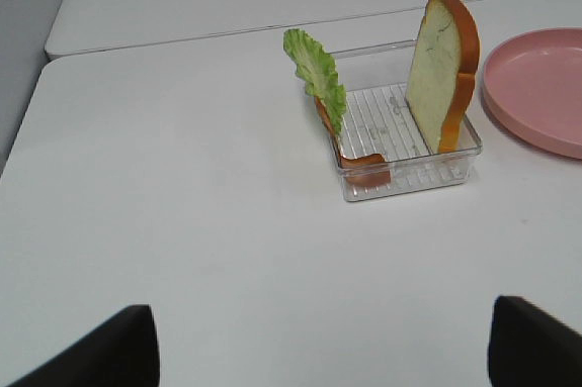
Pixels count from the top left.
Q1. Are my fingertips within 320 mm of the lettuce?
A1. Nope

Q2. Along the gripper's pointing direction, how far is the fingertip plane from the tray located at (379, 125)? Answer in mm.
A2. Approx. 442 mm

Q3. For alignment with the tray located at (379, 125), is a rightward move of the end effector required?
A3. Yep

